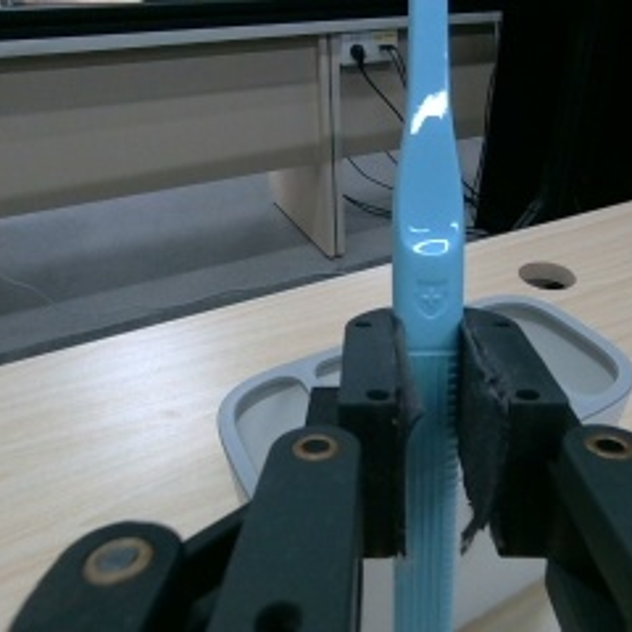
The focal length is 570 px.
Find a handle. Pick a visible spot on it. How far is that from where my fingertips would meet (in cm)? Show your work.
Where the fingertips would meet: at (430, 354), depth ≈ 11.4 cm
Handle: at (427, 317), depth ≈ 9.4 cm
Forward = object depth - fingertip depth = 9.4 - 11.4 = -2.0 cm
Right of the fingertips ≈ -0.2 cm
Down from the fingertips ≈ -0.7 cm
Distance = sqrt(forward^2 + right^2 + down^2) = sqrt((-2.0)^2 + (-0.2)^2 + (-0.7)^2) = 2.1 cm
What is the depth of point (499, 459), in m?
0.075
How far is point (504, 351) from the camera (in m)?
0.088
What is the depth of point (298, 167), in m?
1.758
